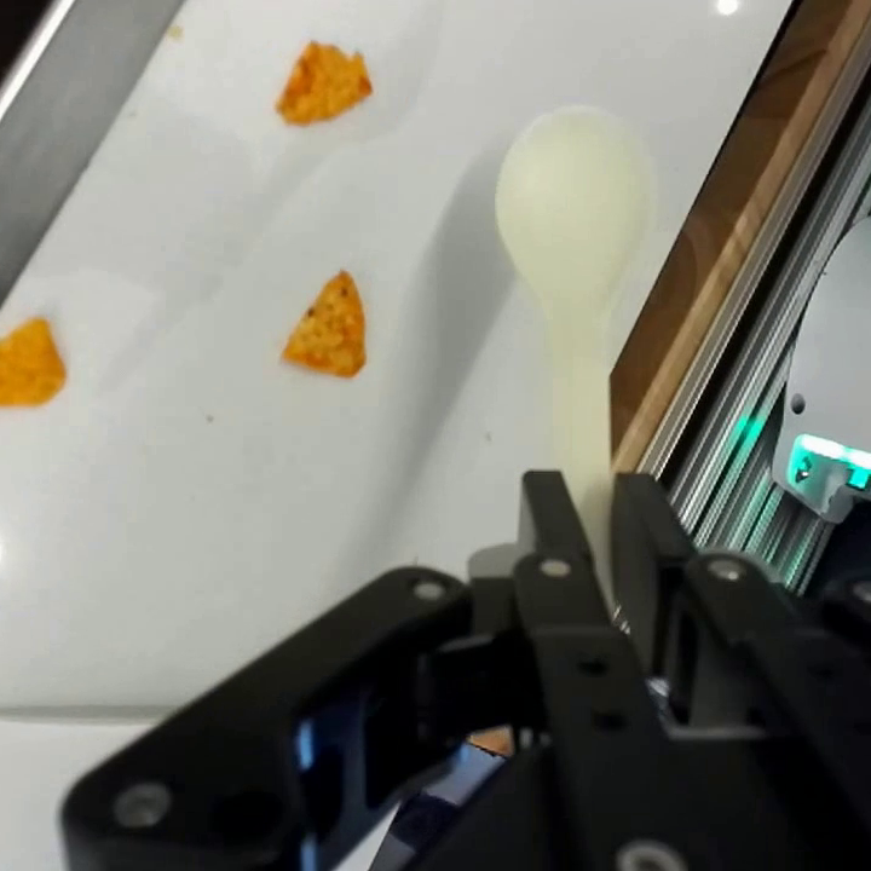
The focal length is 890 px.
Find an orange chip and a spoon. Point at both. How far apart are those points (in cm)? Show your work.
Orange chip: at (323, 349), depth ~ 21.7 cm
Spoon: at (576, 177), depth ~ 20.4 cm
Gap across the image ~ 7.1 cm
Depth gap = 21.7 - 20.4 = 1.3 cm
Total distance = sqrt(gap across the image**2 + depth gap**2) = sqrt(7.1**2 + 1.3**2) = 7.2 cm
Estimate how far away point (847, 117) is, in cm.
49.2
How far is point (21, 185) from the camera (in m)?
0.154
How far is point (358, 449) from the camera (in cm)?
23.7
